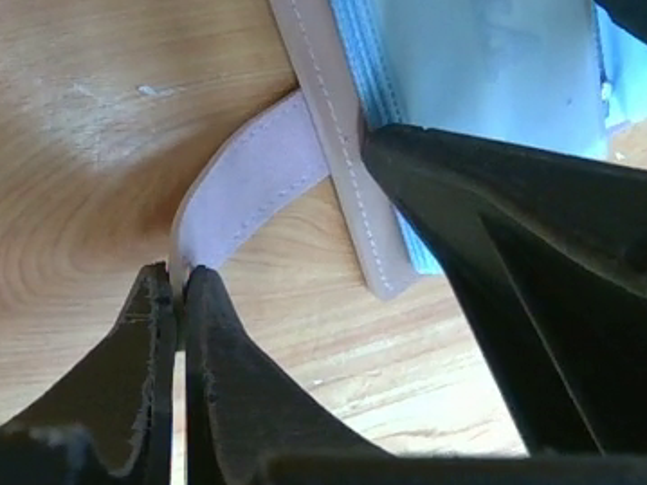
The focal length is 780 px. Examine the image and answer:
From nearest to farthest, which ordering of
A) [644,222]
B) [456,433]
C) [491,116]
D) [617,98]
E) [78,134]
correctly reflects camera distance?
1. [644,222]
2. [78,134]
3. [491,116]
4. [617,98]
5. [456,433]

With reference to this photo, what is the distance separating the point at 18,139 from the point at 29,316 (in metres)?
0.036

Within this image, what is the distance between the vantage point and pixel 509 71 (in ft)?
0.583

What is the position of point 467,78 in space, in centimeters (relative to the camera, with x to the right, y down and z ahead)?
(3.0, -3.5, 17.2)

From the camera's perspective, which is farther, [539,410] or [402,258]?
[402,258]

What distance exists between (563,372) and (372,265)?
63 millimetres

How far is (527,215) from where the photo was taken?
0.118m

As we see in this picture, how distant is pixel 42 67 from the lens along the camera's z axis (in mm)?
127

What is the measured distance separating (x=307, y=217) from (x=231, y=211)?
0.022m

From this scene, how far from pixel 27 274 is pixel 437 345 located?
0.384 ft

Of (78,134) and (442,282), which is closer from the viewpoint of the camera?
(78,134)

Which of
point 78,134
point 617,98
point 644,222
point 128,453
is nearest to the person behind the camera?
point 128,453

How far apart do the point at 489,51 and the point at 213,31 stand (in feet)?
0.204

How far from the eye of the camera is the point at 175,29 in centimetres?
13.9

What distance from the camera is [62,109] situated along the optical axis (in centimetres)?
13.2

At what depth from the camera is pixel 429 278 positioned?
20.6cm

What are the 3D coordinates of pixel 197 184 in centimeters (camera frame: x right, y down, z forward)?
(-2.5, -1.1, 15.1)

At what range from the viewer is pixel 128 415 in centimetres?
7.9

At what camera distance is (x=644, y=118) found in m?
0.215

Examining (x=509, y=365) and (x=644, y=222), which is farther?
(x=509, y=365)

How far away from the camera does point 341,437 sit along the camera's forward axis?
0.080m

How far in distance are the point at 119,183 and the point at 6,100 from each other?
2.8 centimetres

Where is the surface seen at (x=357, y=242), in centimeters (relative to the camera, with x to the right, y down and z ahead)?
(0.7, 0.0, 18.2)
